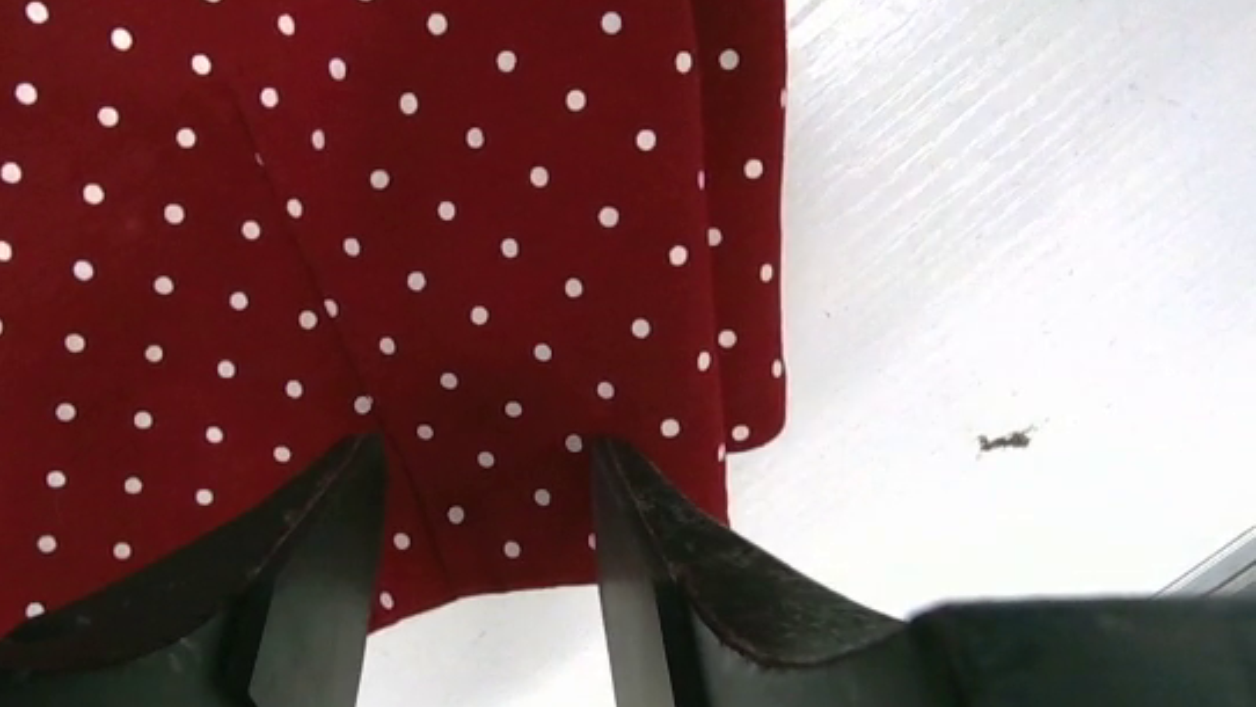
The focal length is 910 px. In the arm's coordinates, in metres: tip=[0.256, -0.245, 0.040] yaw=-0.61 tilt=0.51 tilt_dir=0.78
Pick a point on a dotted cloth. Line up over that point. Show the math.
Dotted cloth: pixel (228, 126)
Going straight down, the gripper lands at: (480, 414)
Offset right in the picture ≈ -0.039 m
Offset up in the picture ≈ 0.051 m
Picture right, in the arm's axes = (cos(yaw), sin(yaw)) = (cos(-0.61), sin(-0.61)) = (0.820, -0.573)
Picture up, in the arm's axes = (-sin(yaw), cos(yaw)) = (0.573, 0.820)
Move = offset right × picture right + offset up × picture up = -0.039 × (0.820, -0.573) + 0.051 × (0.573, 0.820) = (-0.003, 0.064) m
Goal = tip + move = (0.256, -0.245) + (-0.003, 0.064) = (0.253, -0.181) m
Distance to move = √((-0.003)² + 0.064²) = 0.064 m
Lined up before moving (within 0.02 m)? 0.064 ≥ 0.02, so no
